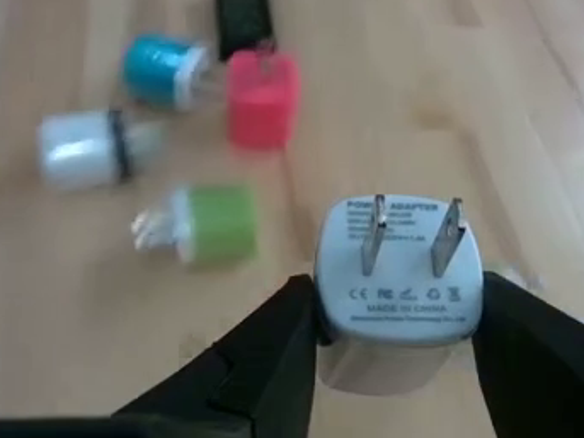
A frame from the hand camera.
jaws-to-white plug cube seen at <395, 287> translation	0.3 cm to the left; 0.8 cm up; 0.7 cm back
